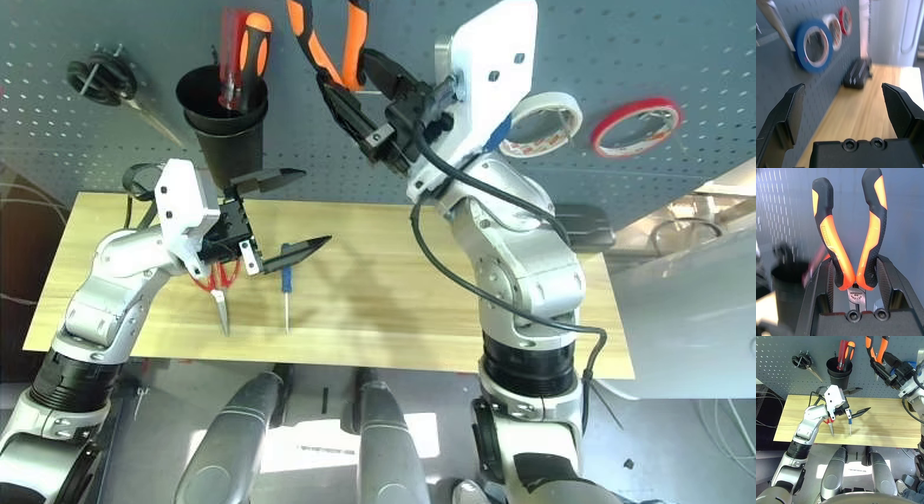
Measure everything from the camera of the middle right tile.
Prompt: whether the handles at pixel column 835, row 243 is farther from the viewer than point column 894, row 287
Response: yes

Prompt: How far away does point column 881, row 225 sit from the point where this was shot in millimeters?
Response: 100 mm

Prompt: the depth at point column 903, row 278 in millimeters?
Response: 84 mm

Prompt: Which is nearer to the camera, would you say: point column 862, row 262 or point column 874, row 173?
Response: point column 874, row 173

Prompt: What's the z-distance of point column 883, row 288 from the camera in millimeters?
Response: 92 mm

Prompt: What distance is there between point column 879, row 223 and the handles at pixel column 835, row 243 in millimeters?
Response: 36 mm

